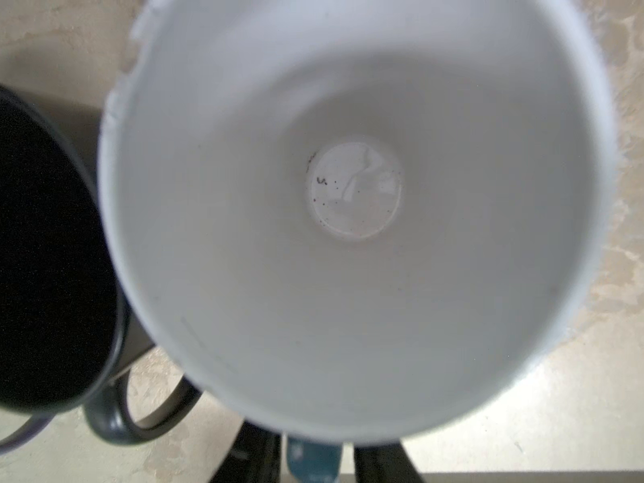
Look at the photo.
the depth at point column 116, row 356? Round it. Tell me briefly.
From where the picture was taken, point column 116, row 356 is about 7 cm away.
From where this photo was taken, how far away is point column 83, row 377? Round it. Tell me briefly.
Point column 83, row 377 sits 8 cm from the camera.
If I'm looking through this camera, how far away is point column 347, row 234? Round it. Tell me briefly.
Point column 347, row 234 is at a depth of 14 cm.
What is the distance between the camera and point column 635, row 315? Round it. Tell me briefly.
The depth of point column 635, row 315 is 13 cm.
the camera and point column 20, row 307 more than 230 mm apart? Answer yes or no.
No
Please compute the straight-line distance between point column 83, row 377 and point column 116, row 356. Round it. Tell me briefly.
A string stretched from point column 83, row 377 to point column 116, row 356 would measure 2 cm.
